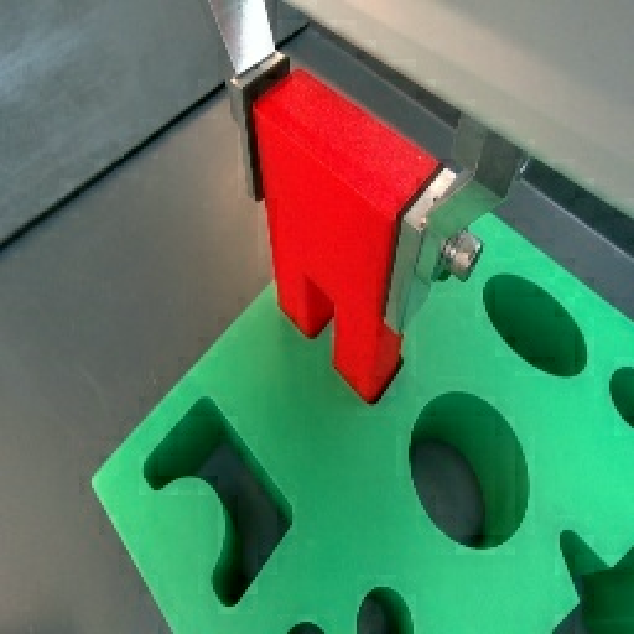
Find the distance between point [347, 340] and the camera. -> The depth is 0.164 meters.
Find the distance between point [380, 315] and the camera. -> The depth is 0.137 meters.
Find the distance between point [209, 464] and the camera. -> The depth is 0.216 meters.
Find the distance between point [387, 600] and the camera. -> The depth is 0.167 meters.
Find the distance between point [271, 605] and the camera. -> The depth is 0.148 meters.
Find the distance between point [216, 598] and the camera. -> The depth is 0.149 meters.
